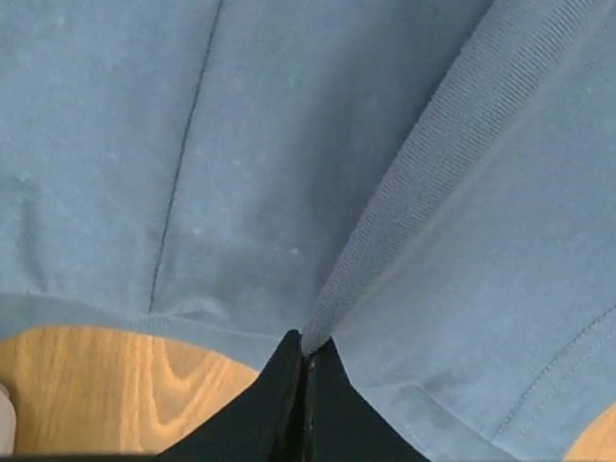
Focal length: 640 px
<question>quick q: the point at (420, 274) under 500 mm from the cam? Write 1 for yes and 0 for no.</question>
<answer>1</answer>
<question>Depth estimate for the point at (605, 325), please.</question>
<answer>around 195 mm</answer>
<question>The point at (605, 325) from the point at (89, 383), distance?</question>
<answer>around 189 mm</answer>
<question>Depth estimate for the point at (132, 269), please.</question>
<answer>around 212 mm</answer>
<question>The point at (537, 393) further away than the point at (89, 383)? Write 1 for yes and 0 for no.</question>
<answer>0</answer>
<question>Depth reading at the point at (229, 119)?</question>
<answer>around 186 mm</answer>
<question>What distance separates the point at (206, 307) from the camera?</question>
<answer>around 214 mm</answer>
